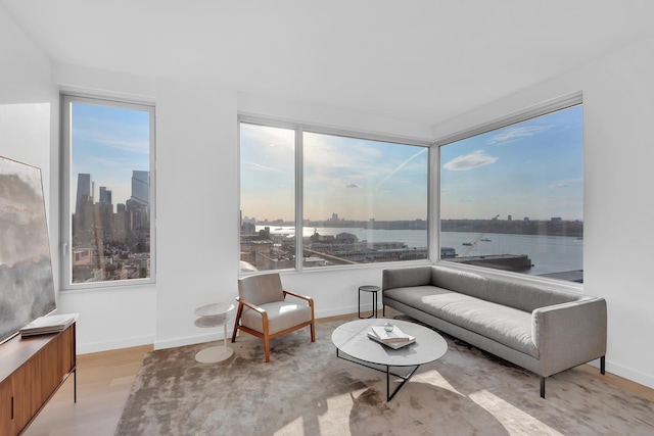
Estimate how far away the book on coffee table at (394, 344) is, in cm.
248.7
